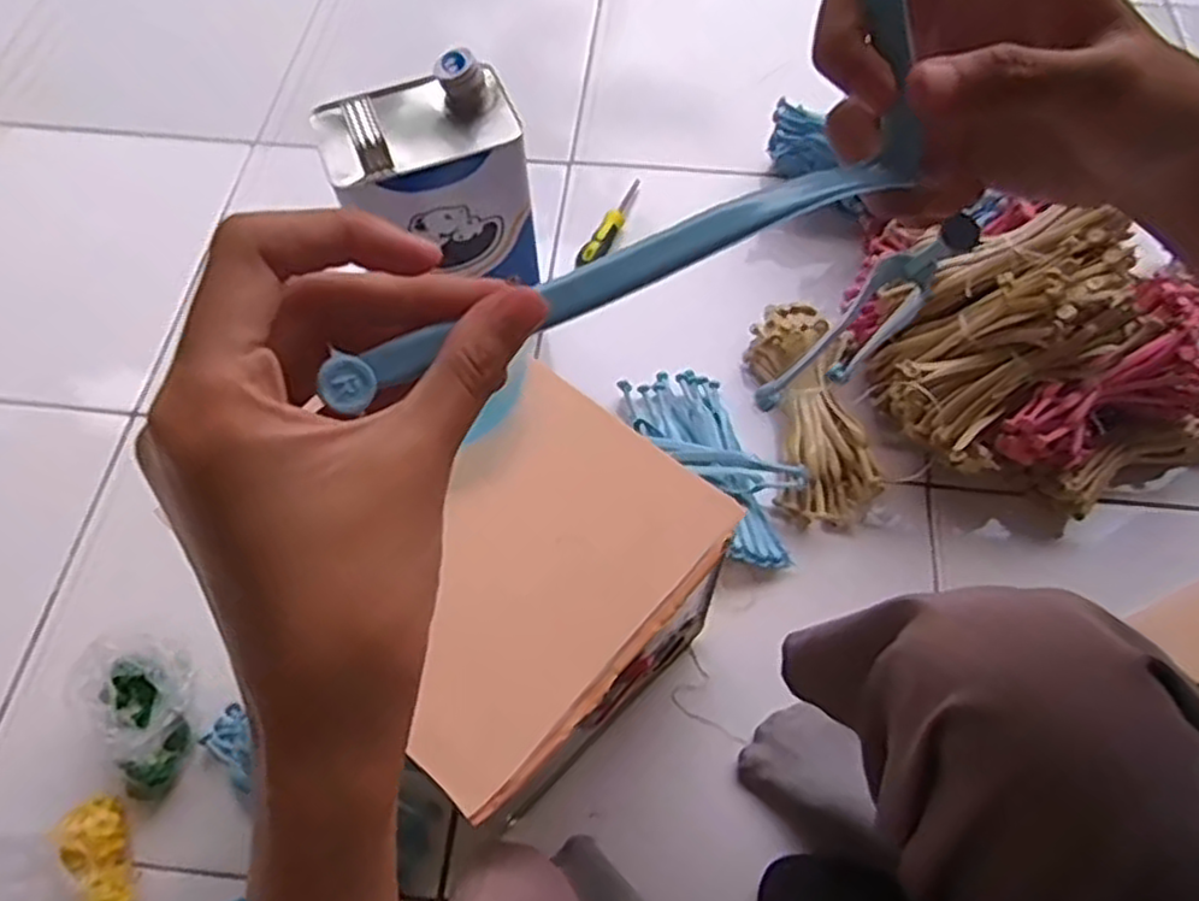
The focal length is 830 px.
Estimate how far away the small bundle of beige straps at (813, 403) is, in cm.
80.1
